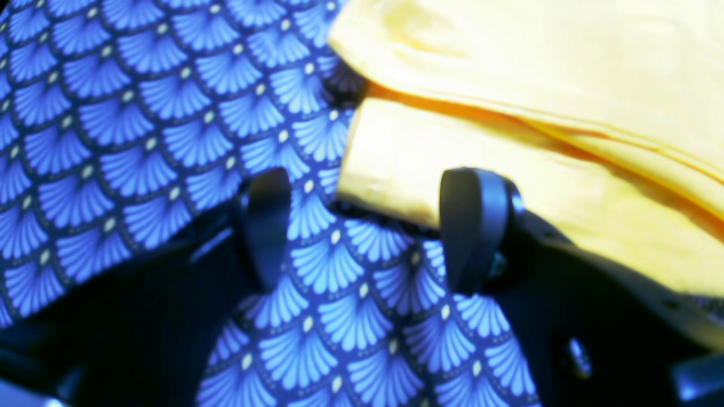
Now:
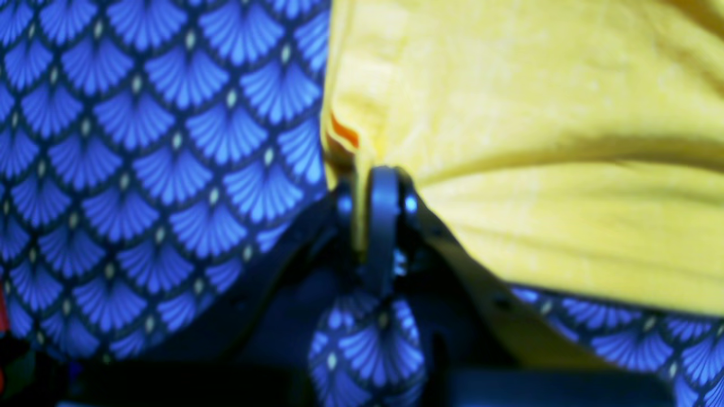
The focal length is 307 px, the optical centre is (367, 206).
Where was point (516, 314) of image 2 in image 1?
on the gripper
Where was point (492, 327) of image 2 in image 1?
on the gripper
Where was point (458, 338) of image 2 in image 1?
on the gripper
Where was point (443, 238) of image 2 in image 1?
on the gripper
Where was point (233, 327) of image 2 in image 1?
on the gripper
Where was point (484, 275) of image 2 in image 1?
on the gripper
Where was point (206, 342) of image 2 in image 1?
on the gripper
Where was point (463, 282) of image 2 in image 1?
on the gripper
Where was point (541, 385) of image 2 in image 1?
on the gripper
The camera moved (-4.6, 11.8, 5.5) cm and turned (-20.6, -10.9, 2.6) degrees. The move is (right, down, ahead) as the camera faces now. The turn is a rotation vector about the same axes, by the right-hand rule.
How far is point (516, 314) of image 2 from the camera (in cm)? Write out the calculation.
Same point in image 1: it moves with the camera, so can't triangulate
Depth by eye ≈ 6.0 cm
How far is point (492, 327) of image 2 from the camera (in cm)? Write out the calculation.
Same point in image 1: it moves with the camera, so can't triangulate
Depth by eye ≈ 5.6 cm
